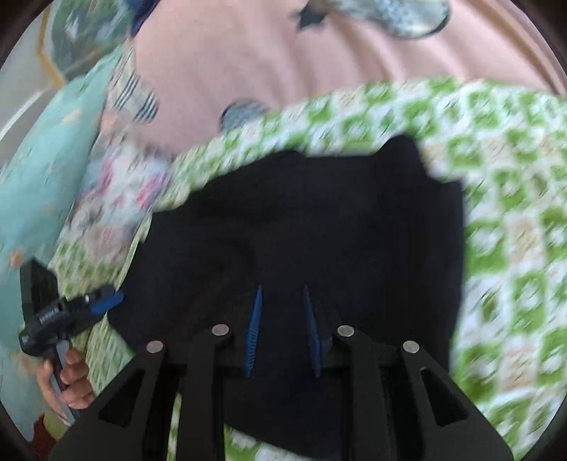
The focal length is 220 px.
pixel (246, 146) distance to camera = 322 millimeters
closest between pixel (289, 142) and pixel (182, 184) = Pixel (289, 142)
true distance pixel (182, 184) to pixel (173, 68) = 239 millimeters
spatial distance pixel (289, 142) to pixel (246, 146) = 78 millimeters
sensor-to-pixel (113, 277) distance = 438 millimeters
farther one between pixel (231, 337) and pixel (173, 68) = Pixel (173, 68)
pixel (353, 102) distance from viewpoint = 214 millimeters
